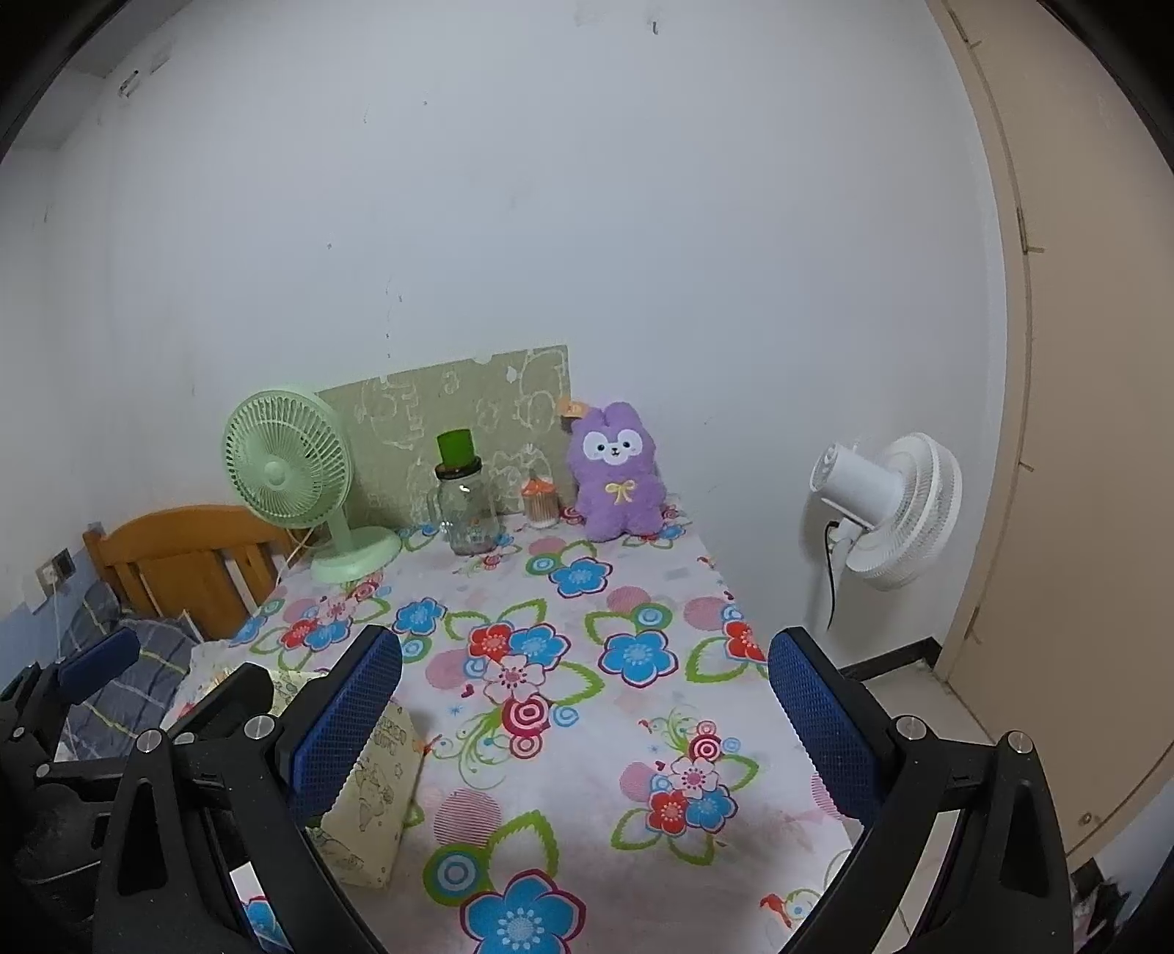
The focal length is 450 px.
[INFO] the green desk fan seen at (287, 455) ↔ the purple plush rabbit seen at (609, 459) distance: 46.7 cm.
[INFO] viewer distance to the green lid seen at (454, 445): 63.1 cm.
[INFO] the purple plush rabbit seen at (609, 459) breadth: 12.2 cm.
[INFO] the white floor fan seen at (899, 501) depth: 61.8 cm.
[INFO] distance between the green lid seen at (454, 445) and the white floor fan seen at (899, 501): 71.4 cm.
